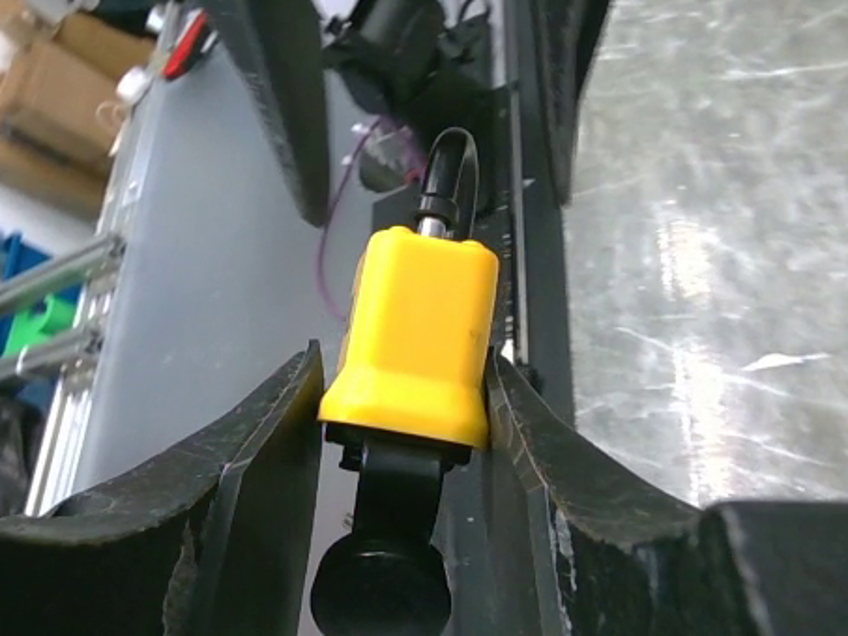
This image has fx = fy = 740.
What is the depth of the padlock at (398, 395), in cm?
12.1
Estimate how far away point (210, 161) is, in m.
0.81
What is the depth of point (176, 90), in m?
0.94
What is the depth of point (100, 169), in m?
2.41
